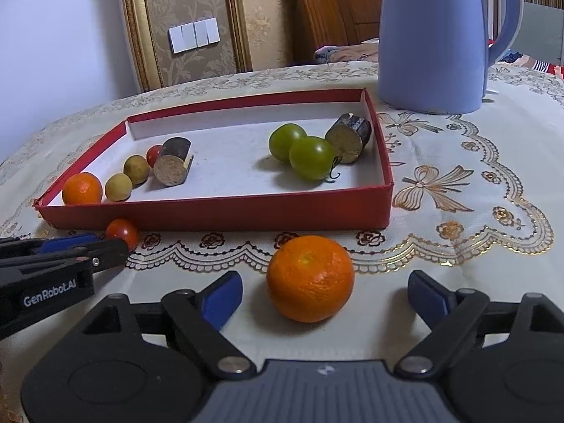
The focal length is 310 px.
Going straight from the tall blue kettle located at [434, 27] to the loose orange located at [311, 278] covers 0.324 meters.
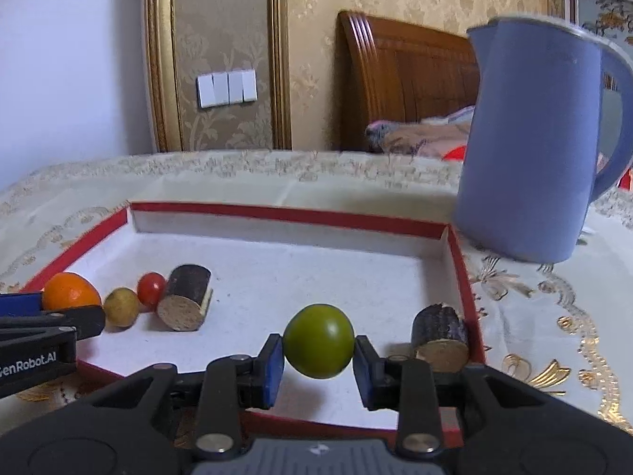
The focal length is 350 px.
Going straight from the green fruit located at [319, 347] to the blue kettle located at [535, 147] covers 0.269 meters.
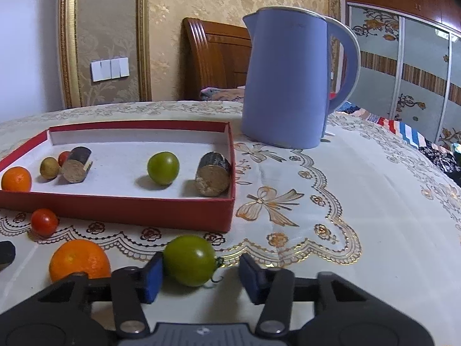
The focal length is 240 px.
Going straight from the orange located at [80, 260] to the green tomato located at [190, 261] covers 0.071 meters.
